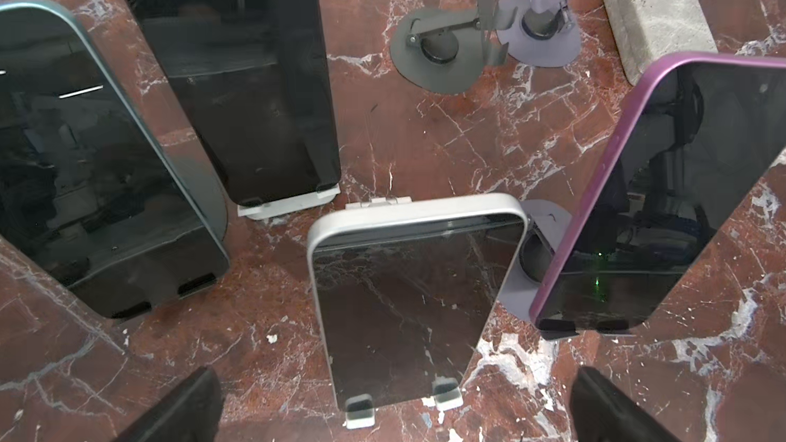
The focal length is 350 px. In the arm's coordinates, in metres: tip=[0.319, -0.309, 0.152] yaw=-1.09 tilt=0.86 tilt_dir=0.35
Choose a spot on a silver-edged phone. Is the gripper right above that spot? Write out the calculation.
Silver-edged phone: at (411, 299)
Going straight down, the gripper lands at: (373, 368)
Offset right in the picture ≈ 0.010 m
Offset up in the picture ≈ 0.024 m
Picture right, in the arm's axes = (cos(yaw), sin(yaw)) = (cos(-1.09), sin(-1.09)) = (0.462, -0.887)
Picture up, in the arm's axes = (-sin(yaw), cos(yaw)) = (0.887, 0.462)
Move = offset right * picture right + offset up * picture up = 0.010 * (0.462, -0.887) + 0.024 * (0.887, 0.462) = (0.026, 0.002) m
Target = tip + move = (0.319, -0.309) + (0.026, 0.002) = (0.345, -0.307) m
Length of the move = sqrt(0.026^2 + 0.002^2) = 0.026 m
Lined up (within 0.02 m)? 0.026 >= 0.02, so no
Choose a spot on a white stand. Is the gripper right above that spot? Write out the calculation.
White stand: at (361, 412)
Going straight down, the gripper lands at: (373, 368)
Offset right in the picture ≈ -0.002 m
Offset up in the picture ≈ -0.024 m
Picture right, in the arm's axes = (cos(yaw), sin(yaw)) = (cos(-1.09), sin(-1.09)) = (0.462, -0.887)
Picture up, in the arm's axes = (-sin(yaw), cos(yaw)) = (0.887, 0.462)
Move = offset right * picture right + offset up * picture up = -0.002 * (0.462, -0.887) + (-0.024) * (0.887, 0.462) = (-0.022, -0.009) m
Target = tip + move = (0.319, -0.309) + (-0.022, -0.009) = (0.297, -0.318) m
Length of the move = sqrt((-0.022)^2 + (-0.009)^2) = 0.024 m
Lined up (within 0.02 m)? 0.024 >= 0.02, so no
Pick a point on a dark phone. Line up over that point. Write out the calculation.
Dark phone: at (230, 58)
Going straight down, the gripper lands at: (373, 368)
Offset right in the picture ≈ -0.069 m
Offset up in the picture ≈ 0.121 m
Picture right, in the arm's axes = (cos(yaw), sin(yaw)) = (cos(-1.09), sin(-1.09)) = (0.462, -0.887)
Picture up, in the arm's axes = (-sin(yaw), cos(yaw)) = (0.887, 0.462)
Move = offset right * picture right + offset up * picture up = -0.069 * (0.462, -0.887) + 0.121 * (0.887, 0.462) = (0.075, 0.117) m
Target = tip + move = (0.319, -0.309) + (0.075, 0.117) = (0.394, -0.192) m
Length of the move = sqrt(0.075^2 + 0.117^2) = 0.139 m
Lined up to begin with (within 0.02 m)? 0.139 >= 0.02, so no
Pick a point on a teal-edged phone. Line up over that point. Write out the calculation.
Teal-edged phone: at (46, 157)
Going straight down, the gripper lands at: (373, 368)
Offset right in the picture ≈ -0.134 m
Offset up in the picture ≈ 0.074 m
Picture right, in the arm's axes = (cos(yaw), sin(yaw)) = (cos(-1.09), sin(-1.09)) = (0.462, -0.887)
Picture up, in the arm's axes = (-sin(yaw), cos(yaw)) = (0.887, 0.462)
Move = offset right * picture right + offset up * picture up = -0.134 * (0.462, -0.887) + 0.074 * (0.887, 0.462) = (0.004, 0.153) m
Target = tip + move = (0.319, -0.309) + (0.004, 0.153) = (0.323, -0.156) m
Length of the move = sqrt(0.004^2 + 0.153^2) = 0.153 m
Lined up to begin with (within 0.02 m)? 0.153 >= 0.02, so no
